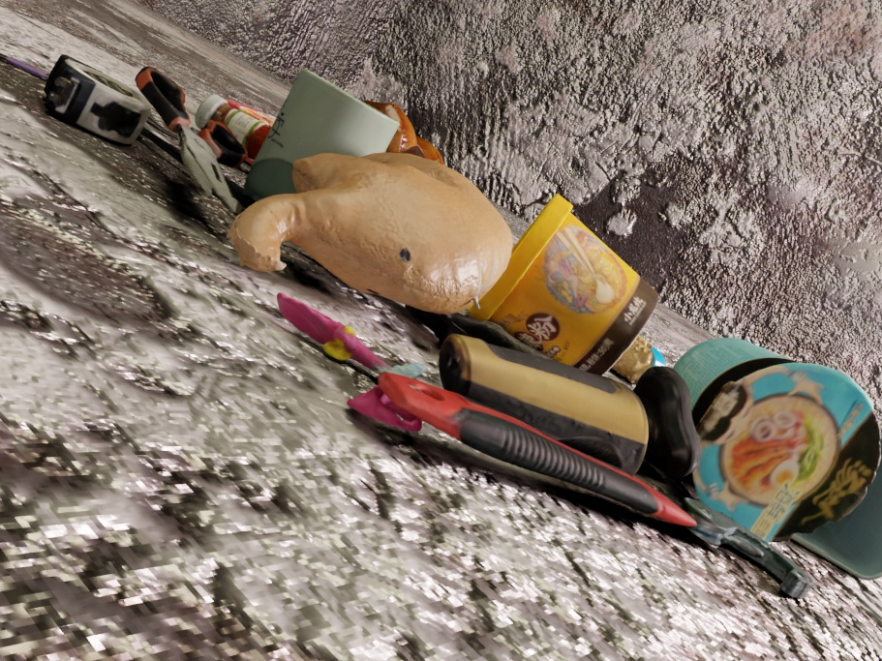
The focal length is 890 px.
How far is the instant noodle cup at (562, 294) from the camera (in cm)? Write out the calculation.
Endpoints: (513, 248), (638, 335)
Physical size: about 12.2 cm
Size in pixels = sqrt((638 - 513)^2 + (335 - 248)^2) = 152 px
Distance from the camera = focal length * physical size / size in pixels = 890 * 12.2 / 152 = 71.4 cm
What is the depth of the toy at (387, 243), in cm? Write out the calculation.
Endpoints: (244, 209), (504, 272)
Physical size: about 16.4 cm
Size in pixels = sqrt((504 - 244)^2 + (272 - 209)^2) = 268 px
Distance from the camera = focal length * physical size / size in pixels = 890 * 16.4 / 268 = 54.5 cm
